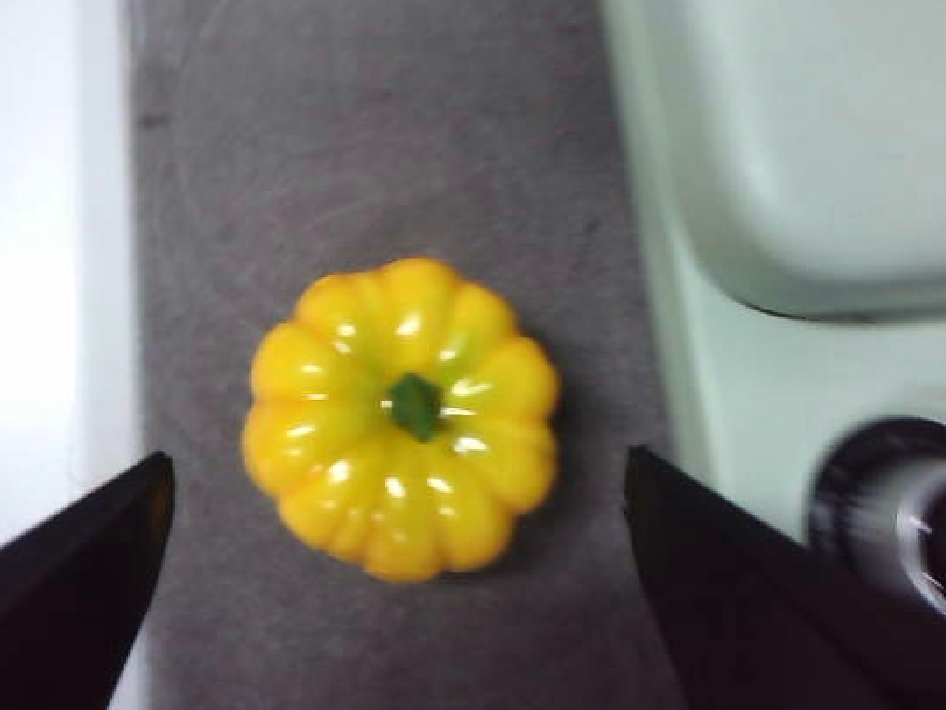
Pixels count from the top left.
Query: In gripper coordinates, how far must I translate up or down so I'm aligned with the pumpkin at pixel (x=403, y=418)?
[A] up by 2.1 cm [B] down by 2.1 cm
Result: B
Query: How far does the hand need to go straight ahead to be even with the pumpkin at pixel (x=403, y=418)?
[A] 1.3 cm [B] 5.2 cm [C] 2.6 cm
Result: B
